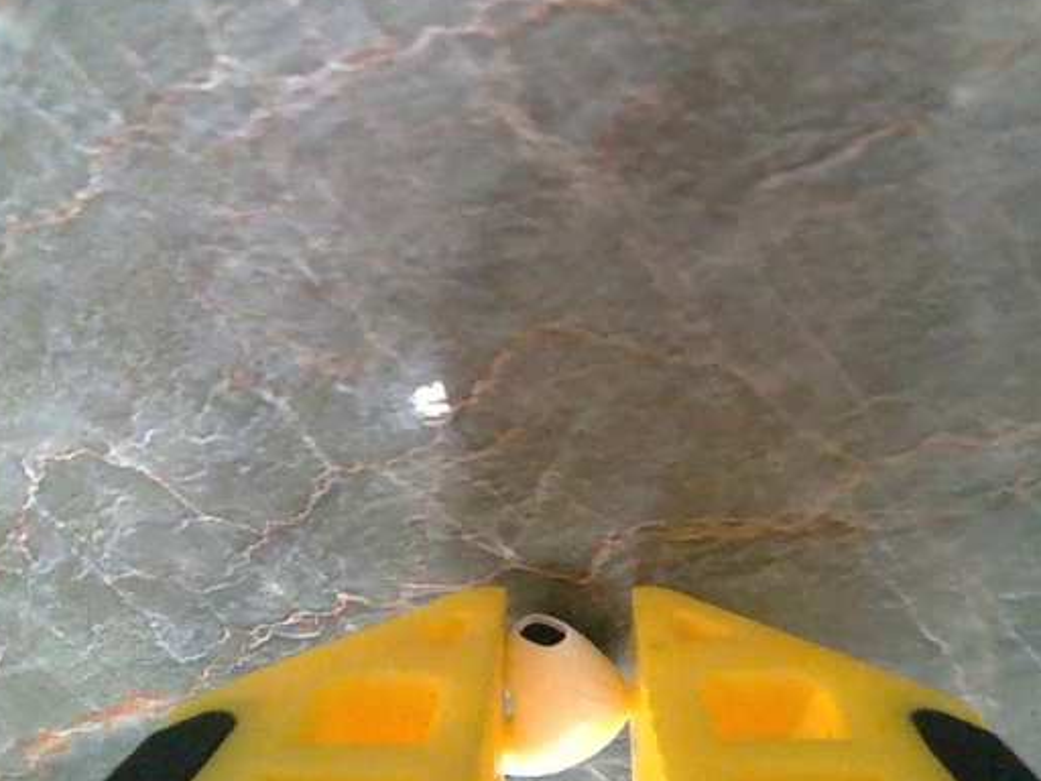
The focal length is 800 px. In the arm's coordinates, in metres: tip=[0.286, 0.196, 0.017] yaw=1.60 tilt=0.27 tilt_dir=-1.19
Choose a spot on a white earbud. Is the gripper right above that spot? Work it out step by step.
White earbud: at (570, 692)
Spot straight below the gripper: (570, 624)
Error right in the picture: about 0.002 m
Error up in the picture: about -0.001 m
Picture right, in the arm's axes = (cos(yaw), sin(yaw)) = (cos(1.60), sin(1.60)) = (-0.029, 1.000)
Picture up, in the arm's axes = (-sin(yaw), cos(yaw)) = (-1.000, -0.029)
Move = error right * picture right + error up * picture up = 0.002 * (-0.029, 1.000) + (-0.001) * (-1.000, -0.029) = (0.001, 0.002) m
Target = tip + move = (0.286, 0.196) + (0.001, 0.002) = (0.287, 0.198) m
Distance to move = sqrt(0.001^2 + 0.002^2) = 0.002 m
Lined up (within 0.02 m)? 0.002 < 0.02, so yes
